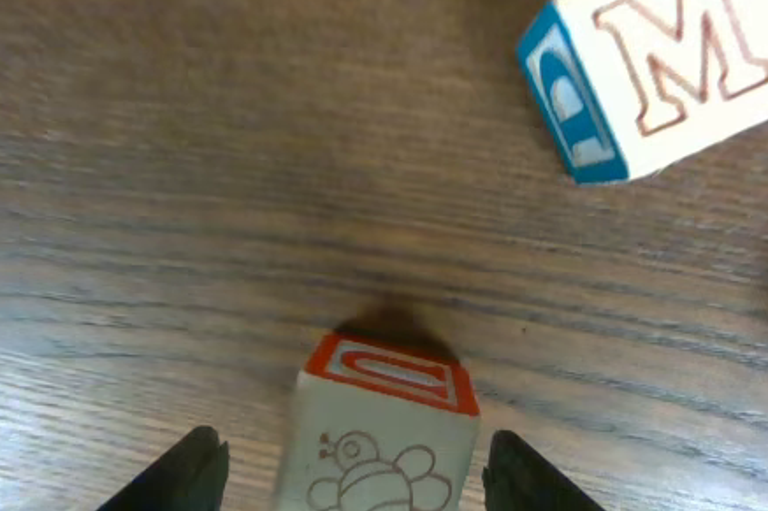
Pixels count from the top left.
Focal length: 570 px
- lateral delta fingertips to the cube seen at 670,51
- 4.7 centimeters to the right
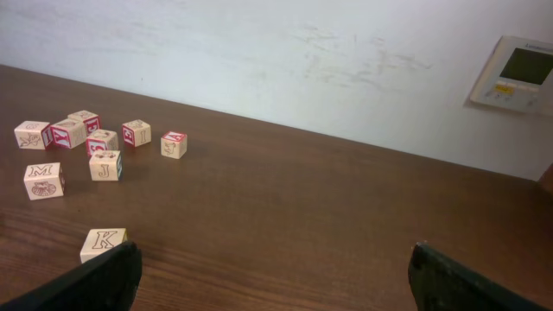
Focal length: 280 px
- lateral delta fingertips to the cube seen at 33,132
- 33.3 centimeters to the left
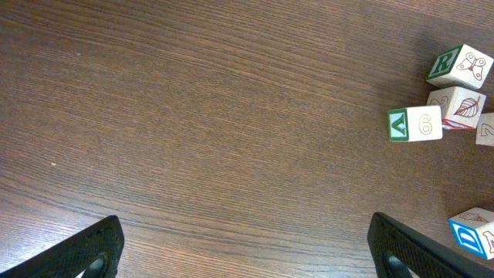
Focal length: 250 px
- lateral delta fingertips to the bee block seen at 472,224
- 20.8 centimeters to the right
